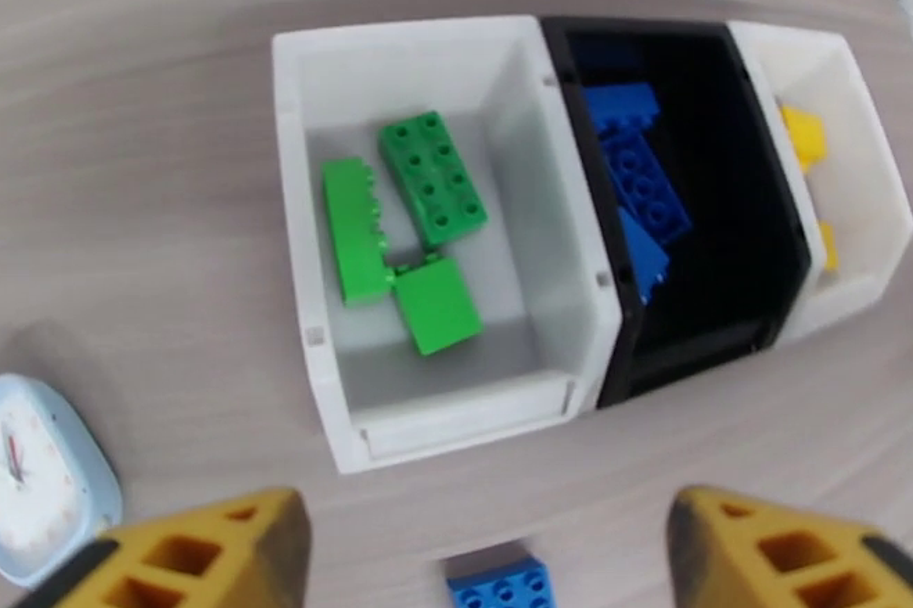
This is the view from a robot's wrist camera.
**Wedging a spacer between the loose blue brick @ column 500, row 597 and the small rounded white-blue clock @ column 27, row 474, should it be placed just right or left of the small rounded white-blue clock @ column 27, row 474 in the image?**
right

**If the arm is centered on the loose blue brick @ column 500, row 597 and needs to be centered on the small rounded white-blue clock @ column 27, row 474, does it move right or left in the camera view?**
left

